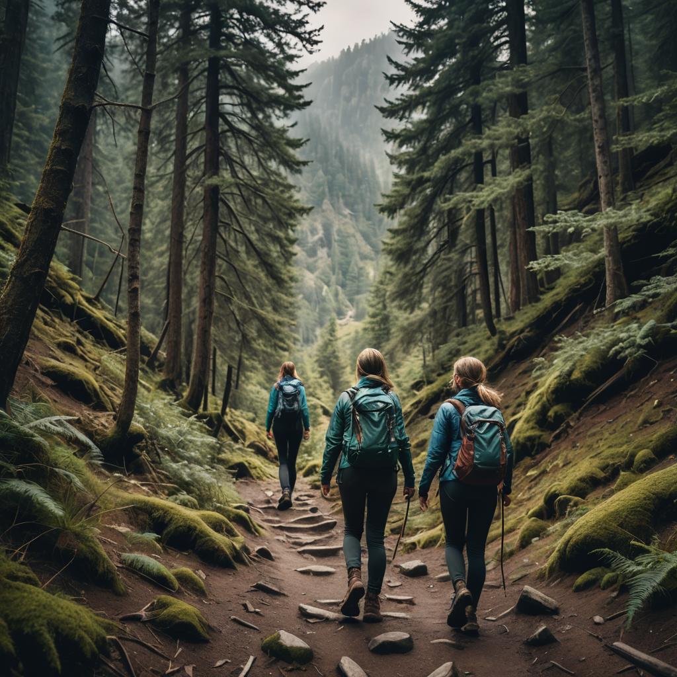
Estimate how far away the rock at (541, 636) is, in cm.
335.0
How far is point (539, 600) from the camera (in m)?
3.818
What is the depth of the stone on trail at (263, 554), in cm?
583.6
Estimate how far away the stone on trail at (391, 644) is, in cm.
345.5
